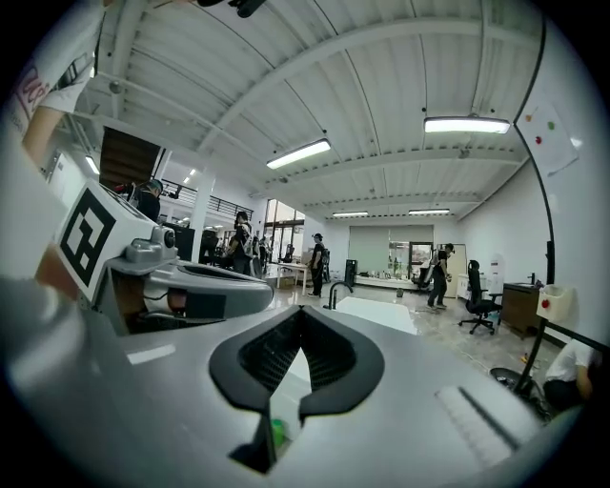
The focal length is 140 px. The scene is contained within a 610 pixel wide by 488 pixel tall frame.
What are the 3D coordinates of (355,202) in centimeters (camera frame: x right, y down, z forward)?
(152.6, -112.0, 407.0)

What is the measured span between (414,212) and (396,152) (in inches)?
86.73

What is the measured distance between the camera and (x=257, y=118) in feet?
5.275

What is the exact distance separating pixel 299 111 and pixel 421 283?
557.1cm

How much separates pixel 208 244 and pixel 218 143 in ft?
7.477

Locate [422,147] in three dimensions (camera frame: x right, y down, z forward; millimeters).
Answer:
(1822, -1425, 1590)

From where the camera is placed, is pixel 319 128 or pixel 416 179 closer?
pixel 319 128

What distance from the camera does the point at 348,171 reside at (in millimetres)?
2362

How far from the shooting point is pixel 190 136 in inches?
69.06

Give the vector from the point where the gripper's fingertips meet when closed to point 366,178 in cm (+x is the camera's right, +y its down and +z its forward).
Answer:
(138.2, -140.1, 275.8)

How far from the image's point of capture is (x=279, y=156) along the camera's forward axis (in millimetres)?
2020

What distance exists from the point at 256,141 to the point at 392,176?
2.723 metres

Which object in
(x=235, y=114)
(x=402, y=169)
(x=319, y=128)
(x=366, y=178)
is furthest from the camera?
(x=366, y=178)

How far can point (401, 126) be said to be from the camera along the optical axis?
4.524 feet

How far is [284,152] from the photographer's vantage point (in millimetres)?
2333

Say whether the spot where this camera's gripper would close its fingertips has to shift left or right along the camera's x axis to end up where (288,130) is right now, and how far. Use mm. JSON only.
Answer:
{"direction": "left", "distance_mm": 223}

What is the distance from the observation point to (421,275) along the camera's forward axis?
152.24 inches

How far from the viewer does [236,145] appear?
2137 mm

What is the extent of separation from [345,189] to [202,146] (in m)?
3.231

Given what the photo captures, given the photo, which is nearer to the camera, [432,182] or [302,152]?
[302,152]

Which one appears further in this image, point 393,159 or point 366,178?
point 366,178

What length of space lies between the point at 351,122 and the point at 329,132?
0.364 m

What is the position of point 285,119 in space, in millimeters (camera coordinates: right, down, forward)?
(-254, -1666, 1632)

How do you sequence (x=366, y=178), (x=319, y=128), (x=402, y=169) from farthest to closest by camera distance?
1. (x=366, y=178)
2. (x=402, y=169)
3. (x=319, y=128)

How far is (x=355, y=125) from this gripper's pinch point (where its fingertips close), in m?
2.301

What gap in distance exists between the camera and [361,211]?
425.7cm
